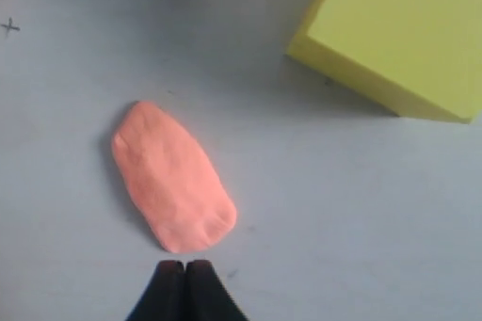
1. To swap the places of the clay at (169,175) and the yellow block at (392,28), which way in the image must the yellow block at (392,28) move, right or left?
A: right
B: left
B
2. If a sideways scanning beam hits the clay after the yellow block at (392,28), is it travelling toward the right or left?
A: right
B: left
B
